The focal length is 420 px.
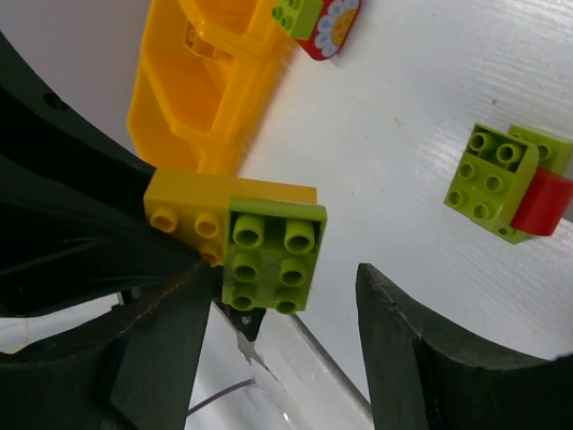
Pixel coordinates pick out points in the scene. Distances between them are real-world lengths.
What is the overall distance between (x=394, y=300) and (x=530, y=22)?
0.726ft

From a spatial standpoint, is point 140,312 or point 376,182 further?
point 376,182

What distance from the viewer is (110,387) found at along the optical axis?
7.2cm

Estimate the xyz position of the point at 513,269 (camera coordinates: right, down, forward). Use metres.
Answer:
(0.145, 0.035, 0.264)

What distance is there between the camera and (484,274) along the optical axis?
0.28m

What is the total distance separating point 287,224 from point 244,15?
1.189 ft

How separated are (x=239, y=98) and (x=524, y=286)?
1.036 ft

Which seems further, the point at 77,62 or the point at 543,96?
the point at 77,62

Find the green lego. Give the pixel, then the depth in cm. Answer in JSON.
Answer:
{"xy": [273, 255], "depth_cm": 13.9}

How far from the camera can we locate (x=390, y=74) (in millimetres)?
324

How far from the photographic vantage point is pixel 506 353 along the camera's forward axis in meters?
0.07

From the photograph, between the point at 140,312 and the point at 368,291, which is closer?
the point at 140,312

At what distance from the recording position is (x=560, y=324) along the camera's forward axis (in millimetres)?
244

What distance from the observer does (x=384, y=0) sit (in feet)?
1.05

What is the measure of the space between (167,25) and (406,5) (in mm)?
317

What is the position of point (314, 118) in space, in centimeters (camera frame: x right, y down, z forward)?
(2.7, -9.2, 40.3)

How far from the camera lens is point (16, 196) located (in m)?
0.14

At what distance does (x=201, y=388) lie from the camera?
72.6 centimetres
